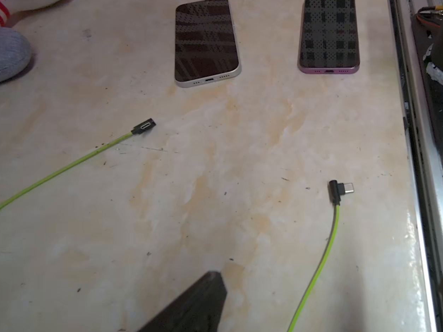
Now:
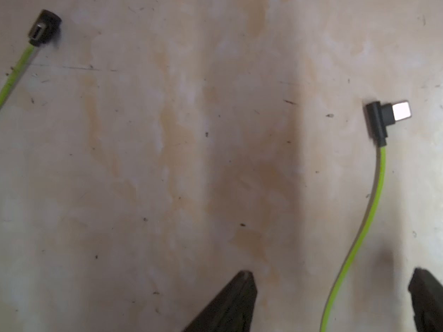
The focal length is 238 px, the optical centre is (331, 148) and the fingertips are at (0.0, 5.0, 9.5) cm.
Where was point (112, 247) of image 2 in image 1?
[102, 280]
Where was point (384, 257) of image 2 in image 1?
[336, 286]
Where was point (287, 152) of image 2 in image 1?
[278, 207]
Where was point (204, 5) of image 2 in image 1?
[247, 129]
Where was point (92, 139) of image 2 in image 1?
[136, 191]
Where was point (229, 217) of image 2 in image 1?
[222, 253]
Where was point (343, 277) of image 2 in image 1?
[303, 306]
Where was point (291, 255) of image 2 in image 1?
[264, 286]
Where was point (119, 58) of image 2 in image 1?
[183, 146]
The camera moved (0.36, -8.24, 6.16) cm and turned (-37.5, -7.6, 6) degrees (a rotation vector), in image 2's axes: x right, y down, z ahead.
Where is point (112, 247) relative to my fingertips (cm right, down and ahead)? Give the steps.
Same point in image 1: (102, 280)
Lens distortion: small
Without the rotation = (102, 280) rotated by (37.5, 7.6, -6) degrees = (184, 125)
Shift in y = 125 − 247 = -122 px
Pixels from centre = 125 − 148 = -23 px
Depth = (focal length × move down − pixels from centre × move ahead) / shift = (238 × (-8.24) − (-23) × 6.16) / (-122) = (-1961.12 − (-141.68)) / (-122) = -1819.44 / (-122) = 14.9 cm
Right of the camera ≈ -13.8 cm
Down from the camera ≈ 5.8 cm
From the fingertips = (right, down, depth) − fingertips = (-13.8, 5.8, 14.9) − (0.0, 5.0, 9.5) = (-13.8, 0.8, 5.4) cm
Between the fingers? no
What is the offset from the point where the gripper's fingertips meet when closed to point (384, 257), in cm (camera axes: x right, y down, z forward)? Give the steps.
Same point in image 1: (336, 286)
Lens distortion: small
Without the rotation = (336, 286) rotated by (37.5, 7.6, -6) degrees = (371, 115)
Shift in y = 115 − 257 = -142 px
Pixels from centre = 115 − 148 = -33 px
Depth = (focal length × move down − pixels from centre × move ahead) / shift = (238 × (-8.24) − (-33) × 6.16) / (-142) = (-1961.12 − (-203.28)) / (-142) = -1757.84 / (-142) = 12.4 cm
Right of the camera ≈ 2.8 cm
Down from the camera ≈ 5.3 cm
From the fingertips = (right, down, depth) − fingertips = (2.8, 5.3, 12.4) − (0.0, 5.0, 9.5) = (2.8, 0.3, 2.9) cm
Between the fingers? no
